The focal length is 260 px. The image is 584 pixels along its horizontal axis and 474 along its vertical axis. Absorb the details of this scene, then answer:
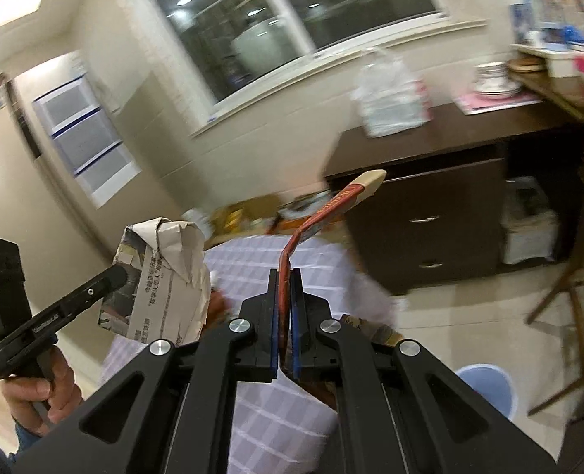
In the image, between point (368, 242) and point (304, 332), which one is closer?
point (304, 332)

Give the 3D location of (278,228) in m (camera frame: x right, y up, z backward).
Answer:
(-0.068, 0.046, -1.312)

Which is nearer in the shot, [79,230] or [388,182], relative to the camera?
[388,182]

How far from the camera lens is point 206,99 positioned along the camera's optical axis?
4.364 ft

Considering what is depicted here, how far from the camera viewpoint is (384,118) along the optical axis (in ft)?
2.546

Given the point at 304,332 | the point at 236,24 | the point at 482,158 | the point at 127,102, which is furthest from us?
the point at 127,102

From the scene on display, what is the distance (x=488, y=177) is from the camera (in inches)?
21.95

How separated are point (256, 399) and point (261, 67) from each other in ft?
4.572

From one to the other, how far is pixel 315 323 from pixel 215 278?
466 millimetres

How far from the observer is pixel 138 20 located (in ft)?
2.902

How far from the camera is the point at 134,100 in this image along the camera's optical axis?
1.343m

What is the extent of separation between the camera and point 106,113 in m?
0.911

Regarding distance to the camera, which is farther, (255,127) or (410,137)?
(255,127)

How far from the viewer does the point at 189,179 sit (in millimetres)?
1695

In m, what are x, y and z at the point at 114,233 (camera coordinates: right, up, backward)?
(-0.808, -0.001, -0.964)

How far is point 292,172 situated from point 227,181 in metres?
0.467

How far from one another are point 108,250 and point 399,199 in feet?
3.885

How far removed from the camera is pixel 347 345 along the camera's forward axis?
7.0cm

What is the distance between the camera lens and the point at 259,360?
6.9 centimetres

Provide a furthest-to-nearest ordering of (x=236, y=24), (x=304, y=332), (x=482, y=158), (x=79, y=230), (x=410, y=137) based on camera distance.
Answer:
(x=236, y=24)
(x=79, y=230)
(x=410, y=137)
(x=482, y=158)
(x=304, y=332)

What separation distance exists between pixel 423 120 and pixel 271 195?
0.984 m

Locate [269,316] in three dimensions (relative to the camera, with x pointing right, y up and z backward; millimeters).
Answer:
(-8, -28, -87)

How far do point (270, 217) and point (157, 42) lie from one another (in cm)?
134.8
